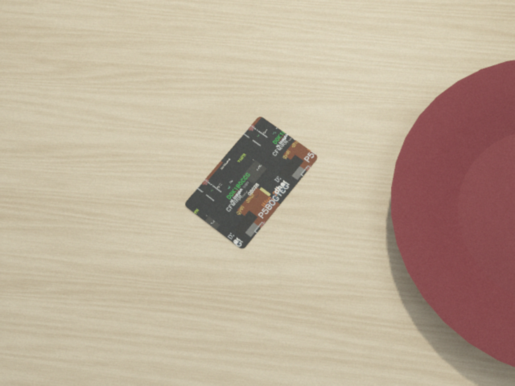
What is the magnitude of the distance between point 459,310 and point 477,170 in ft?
0.335

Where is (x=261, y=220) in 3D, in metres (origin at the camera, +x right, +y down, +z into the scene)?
(0.002, 0.019, 0.486)

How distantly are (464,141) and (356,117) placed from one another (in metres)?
0.077

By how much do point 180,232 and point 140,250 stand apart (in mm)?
30

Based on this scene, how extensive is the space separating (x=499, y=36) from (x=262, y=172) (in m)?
0.202

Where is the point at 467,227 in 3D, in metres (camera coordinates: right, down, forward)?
(0.140, 0.023, 0.471)

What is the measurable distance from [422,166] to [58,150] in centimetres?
26.0

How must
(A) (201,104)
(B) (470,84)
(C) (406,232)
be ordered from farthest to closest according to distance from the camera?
(A) (201,104), (B) (470,84), (C) (406,232)

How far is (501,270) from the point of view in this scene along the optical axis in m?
0.460

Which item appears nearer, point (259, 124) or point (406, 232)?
point (406, 232)

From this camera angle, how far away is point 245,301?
47.0cm

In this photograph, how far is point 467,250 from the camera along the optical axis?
1.527ft

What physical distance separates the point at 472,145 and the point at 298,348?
7.18 inches

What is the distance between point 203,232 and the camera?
488 millimetres

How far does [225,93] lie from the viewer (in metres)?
0.521

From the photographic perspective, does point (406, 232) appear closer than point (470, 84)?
Yes

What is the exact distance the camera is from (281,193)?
1.614 feet

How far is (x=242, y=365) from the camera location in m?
0.456

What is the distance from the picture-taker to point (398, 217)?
0.458 meters

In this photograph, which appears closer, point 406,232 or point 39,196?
point 406,232

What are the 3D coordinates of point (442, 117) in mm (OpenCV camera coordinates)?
(126, -52, 482)

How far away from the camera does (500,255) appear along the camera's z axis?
0.463 m

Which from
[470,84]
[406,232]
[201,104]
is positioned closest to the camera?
[406,232]
